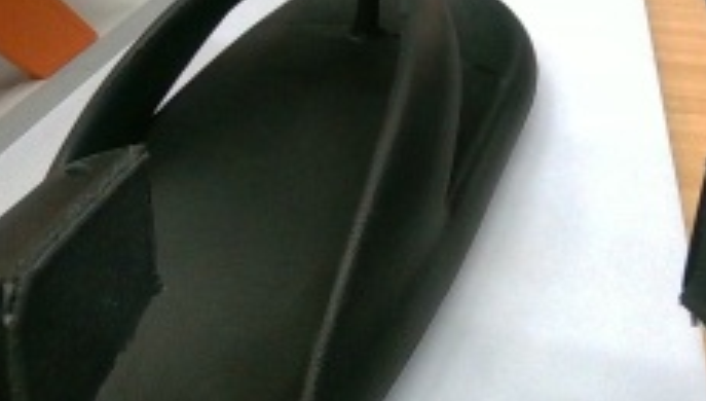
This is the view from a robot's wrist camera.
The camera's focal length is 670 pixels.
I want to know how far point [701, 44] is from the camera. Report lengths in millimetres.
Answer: Approx. 328 millimetres
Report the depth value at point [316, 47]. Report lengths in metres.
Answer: Approx. 0.254 metres
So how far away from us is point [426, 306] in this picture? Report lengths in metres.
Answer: Approx. 0.156 metres
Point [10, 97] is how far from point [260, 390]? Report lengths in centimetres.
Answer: Approx. 16.9 centimetres
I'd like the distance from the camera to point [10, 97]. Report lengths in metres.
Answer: Approx. 0.246 metres
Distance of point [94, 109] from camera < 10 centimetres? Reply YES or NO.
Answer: NO
